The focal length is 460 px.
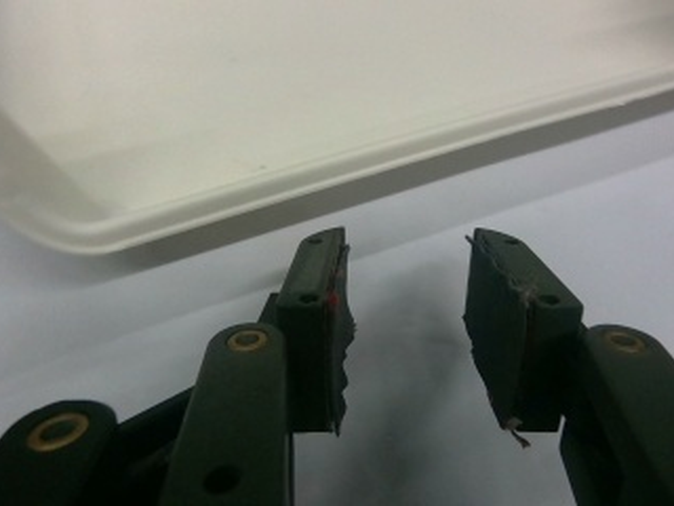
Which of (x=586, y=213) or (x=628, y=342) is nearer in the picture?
(x=628, y=342)

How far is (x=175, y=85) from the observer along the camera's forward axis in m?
0.18

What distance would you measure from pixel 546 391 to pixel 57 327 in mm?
138

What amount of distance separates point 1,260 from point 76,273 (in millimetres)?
24

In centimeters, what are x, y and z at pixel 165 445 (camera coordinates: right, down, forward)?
(-2.6, 2.9, 7.0)

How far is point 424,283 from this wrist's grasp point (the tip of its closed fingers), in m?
0.04

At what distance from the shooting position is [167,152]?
0.17 m

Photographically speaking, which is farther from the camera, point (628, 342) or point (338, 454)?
point (338, 454)

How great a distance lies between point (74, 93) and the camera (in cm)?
17.9

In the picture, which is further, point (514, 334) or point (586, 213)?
point (586, 213)

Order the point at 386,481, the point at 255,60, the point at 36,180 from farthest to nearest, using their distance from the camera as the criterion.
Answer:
the point at 255,60, the point at 36,180, the point at 386,481

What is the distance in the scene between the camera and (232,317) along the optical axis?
147 millimetres

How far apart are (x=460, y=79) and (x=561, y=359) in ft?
0.48

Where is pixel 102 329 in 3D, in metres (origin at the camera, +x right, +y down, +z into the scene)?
(-0.071, 0.023, 0.144)

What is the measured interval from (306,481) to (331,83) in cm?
14.4

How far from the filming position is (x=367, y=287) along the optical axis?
0.505 ft

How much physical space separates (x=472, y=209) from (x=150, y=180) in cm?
11.6

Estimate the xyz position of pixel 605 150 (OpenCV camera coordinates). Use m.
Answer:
(0.110, -0.042, 0.179)

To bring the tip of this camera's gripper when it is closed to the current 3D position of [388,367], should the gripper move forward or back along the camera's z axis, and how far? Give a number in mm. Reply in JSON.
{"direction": "forward", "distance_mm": 30}

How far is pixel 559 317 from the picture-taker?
0.07 m

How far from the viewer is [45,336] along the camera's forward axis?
14.2cm

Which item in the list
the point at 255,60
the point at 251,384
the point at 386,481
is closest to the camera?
the point at 251,384

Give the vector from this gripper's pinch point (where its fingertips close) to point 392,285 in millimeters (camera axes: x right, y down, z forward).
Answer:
(2, 3, 42)

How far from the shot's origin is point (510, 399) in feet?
0.26

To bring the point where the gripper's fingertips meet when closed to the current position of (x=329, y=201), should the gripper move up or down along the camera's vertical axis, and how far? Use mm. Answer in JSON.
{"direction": "up", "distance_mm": 26}

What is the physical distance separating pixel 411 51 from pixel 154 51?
0.10 m

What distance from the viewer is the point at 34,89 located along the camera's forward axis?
17.9 centimetres
